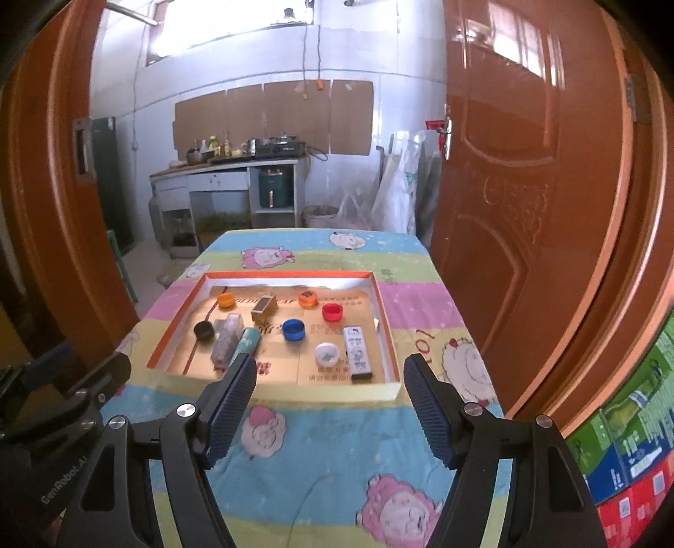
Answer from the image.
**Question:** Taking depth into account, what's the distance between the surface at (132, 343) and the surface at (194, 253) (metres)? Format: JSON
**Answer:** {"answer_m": 1.861}

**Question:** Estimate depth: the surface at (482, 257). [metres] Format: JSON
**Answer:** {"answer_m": 0.708}

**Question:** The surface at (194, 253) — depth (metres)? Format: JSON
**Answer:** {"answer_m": 1.932}

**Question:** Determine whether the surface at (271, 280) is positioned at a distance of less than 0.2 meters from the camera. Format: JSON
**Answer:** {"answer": false}

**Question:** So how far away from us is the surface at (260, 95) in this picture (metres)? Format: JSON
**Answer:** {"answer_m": 1.661}

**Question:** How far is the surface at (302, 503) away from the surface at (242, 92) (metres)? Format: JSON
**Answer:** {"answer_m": 2.467}

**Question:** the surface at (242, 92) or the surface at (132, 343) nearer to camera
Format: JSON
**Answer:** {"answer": "surface at (132, 343)"}

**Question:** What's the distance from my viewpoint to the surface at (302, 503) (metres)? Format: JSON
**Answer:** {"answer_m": 0.169}

